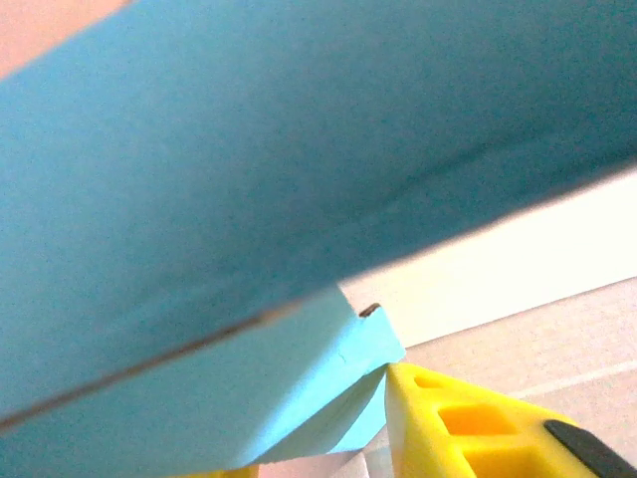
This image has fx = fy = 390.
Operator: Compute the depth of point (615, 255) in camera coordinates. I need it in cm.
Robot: Somewhere near 13.2 centimeters.
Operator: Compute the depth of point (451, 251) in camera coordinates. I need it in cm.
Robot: Somewhere near 15.1 centimeters.
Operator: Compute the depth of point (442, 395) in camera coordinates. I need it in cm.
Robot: Somewhere near 7.3 centimeters.
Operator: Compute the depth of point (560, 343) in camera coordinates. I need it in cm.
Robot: Somewhere near 13.2 centimeters.
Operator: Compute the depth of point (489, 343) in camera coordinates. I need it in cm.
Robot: Somewhere near 14.0 centimeters.
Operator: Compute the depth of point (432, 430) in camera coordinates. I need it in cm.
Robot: Somewhere near 6.2 centimeters.
